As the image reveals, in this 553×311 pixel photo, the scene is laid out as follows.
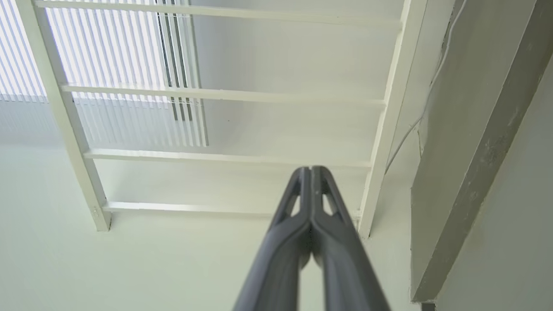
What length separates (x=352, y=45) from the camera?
0.911 m

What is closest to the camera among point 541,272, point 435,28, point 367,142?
point 541,272

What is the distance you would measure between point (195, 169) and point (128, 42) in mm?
428

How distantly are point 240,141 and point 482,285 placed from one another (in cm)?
81.7

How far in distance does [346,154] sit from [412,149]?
0.227 m

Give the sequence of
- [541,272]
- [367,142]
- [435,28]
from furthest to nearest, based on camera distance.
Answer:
1. [367,142]
2. [435,28]
3. [541,272]

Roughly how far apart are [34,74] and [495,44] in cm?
136.3

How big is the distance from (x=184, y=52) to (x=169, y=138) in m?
0.338

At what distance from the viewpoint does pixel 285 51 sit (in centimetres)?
93.6

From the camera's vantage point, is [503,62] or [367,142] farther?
[367,142]

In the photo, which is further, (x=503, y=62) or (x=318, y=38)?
(x=318, y=38)

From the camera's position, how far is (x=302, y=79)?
3.212 ft

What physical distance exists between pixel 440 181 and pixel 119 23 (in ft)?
3.044

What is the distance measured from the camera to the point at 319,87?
991mm

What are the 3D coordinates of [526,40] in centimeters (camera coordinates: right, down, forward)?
(45.9, -21.3, 51.8)

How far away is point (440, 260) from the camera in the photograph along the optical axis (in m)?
0.844

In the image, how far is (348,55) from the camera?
3.048 feet

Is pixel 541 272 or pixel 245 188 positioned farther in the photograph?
pixel 245 188

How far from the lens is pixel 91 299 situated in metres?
0.965

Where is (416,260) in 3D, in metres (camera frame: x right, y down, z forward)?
(0.442, 0.332, 0.943)

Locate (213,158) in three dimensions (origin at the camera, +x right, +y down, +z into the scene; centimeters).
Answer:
(-17.3, 1.0, 87.8)

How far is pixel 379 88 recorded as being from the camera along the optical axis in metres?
0.974

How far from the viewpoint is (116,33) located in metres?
0.802
